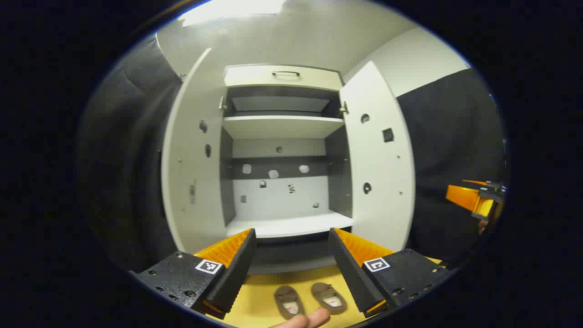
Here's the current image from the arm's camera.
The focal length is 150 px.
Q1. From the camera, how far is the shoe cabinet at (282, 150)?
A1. roughly 734 millimeters

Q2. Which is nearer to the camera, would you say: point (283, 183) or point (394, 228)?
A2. point (394, 228)

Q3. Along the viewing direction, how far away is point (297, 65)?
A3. roughly 515 millimeters

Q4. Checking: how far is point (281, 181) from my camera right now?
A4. roughly 719 millimeters

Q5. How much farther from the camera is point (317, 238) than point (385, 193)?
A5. roughly 361 millimeters

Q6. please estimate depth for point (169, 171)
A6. roughly 171 millimeters

